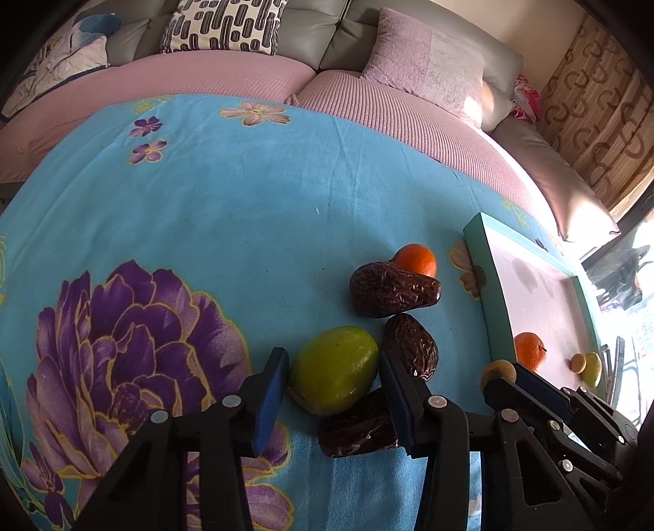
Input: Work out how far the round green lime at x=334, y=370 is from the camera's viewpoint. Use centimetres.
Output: about 10.5 centimeters
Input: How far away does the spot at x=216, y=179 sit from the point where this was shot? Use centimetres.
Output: about 17.6 centimeters
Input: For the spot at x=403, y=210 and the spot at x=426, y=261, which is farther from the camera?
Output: the spot at x=403, y=210
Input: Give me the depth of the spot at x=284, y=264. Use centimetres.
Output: about 15.9 centimeters
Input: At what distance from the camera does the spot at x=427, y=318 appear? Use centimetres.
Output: about 17.2 centimeters
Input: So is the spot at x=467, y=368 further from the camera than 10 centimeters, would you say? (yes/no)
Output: yes
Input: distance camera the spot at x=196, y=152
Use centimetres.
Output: about 18.4 centimeters
